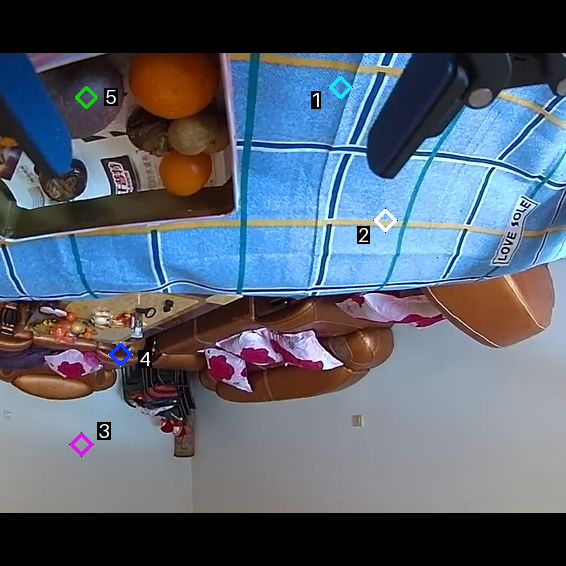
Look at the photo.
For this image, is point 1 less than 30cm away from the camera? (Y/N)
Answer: Y.
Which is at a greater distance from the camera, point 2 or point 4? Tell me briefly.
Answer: Farther: point 4
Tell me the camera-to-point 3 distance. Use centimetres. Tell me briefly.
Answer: I'd say 328.4cm.
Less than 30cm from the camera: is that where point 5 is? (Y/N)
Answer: Y.
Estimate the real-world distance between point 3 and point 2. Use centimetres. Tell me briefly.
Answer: 421.6cm or so.
